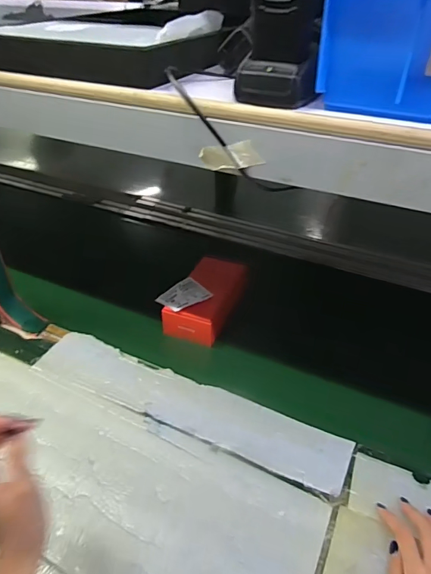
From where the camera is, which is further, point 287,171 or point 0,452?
point 287,171

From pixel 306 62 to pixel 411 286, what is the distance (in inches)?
22.69

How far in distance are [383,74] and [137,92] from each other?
22.7cm

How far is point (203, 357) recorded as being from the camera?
2.322ft

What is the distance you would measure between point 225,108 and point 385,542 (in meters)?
0.491

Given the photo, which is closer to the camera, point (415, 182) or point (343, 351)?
point (415, 182)

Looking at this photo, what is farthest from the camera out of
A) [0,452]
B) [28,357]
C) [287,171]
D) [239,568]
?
[28,357]

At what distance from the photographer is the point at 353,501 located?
499 mm

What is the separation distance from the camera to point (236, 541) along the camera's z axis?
1.529 ft

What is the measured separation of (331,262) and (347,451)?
0.471 metres

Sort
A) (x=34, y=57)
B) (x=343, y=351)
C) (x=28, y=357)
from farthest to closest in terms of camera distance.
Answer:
(x=343, y=351) > (x=28, y=357) > (x=34, y=57)

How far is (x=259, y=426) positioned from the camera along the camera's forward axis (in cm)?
58.2

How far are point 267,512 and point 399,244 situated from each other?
0.818 meters

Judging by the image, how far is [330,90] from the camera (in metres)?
0.354

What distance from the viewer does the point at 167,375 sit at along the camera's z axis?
0.643 meters

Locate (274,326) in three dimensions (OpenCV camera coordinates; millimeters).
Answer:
(133, 90, 929)

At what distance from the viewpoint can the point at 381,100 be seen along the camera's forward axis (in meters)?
0.340

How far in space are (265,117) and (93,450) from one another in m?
0.460

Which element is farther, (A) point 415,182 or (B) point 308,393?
(B) point 308,393

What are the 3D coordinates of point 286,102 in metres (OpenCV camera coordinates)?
(0.061, -0.160, 0.361)

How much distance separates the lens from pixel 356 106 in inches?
13.83

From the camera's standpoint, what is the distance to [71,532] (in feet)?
1.528

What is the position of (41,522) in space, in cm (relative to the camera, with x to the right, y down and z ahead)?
(-14.5, 19.7, 34.4)
